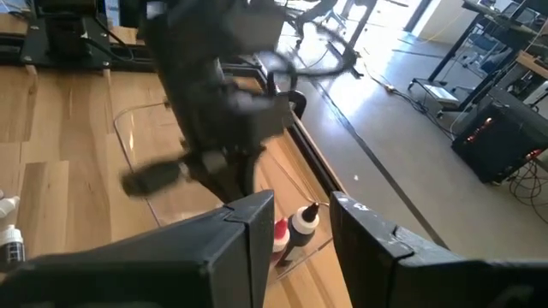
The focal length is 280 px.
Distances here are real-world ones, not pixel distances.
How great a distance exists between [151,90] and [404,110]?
2619mm

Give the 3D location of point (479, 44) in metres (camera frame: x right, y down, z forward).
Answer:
(2.445, -1.334, 3.358)

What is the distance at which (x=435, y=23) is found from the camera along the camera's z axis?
164.56 inches

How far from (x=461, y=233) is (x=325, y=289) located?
1.793 m

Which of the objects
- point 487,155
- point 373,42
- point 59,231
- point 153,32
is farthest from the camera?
point 373,42

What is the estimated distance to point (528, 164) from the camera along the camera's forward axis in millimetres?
2544

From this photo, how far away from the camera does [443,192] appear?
1974 millimetres

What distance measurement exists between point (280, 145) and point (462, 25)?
4.931 metres

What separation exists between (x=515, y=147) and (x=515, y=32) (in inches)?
40.32

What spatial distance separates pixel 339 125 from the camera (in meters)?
2.151

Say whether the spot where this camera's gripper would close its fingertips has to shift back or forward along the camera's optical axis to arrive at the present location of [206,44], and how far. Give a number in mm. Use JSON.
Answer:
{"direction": "forward", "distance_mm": 91}

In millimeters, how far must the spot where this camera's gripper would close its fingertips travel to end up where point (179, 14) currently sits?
162

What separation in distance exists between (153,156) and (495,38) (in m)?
3.161

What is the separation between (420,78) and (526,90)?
3.681 ft

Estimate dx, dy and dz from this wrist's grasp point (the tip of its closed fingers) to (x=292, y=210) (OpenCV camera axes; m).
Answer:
(0.010, 0.068, 0.318)

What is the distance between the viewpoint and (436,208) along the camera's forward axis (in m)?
1.836

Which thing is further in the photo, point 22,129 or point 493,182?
point 493,182

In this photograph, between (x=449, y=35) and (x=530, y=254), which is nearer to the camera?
(x=530, y=254)

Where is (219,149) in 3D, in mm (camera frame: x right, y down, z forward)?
(-52, -4, 242)

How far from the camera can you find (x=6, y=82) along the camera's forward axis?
42.3cm

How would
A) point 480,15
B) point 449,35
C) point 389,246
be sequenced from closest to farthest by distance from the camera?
point 389,246, point 480,15, point 449,35

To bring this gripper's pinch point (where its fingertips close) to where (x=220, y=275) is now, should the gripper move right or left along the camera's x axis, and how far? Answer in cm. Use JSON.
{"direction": "left", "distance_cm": 1.9}

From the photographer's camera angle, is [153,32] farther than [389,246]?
Yes

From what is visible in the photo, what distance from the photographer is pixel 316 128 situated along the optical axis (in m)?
2.033

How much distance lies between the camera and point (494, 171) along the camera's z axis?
2216 millimetres

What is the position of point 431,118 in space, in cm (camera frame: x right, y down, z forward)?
(151.7, -35.2, 275.6)

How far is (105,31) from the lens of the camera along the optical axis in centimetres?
53.1
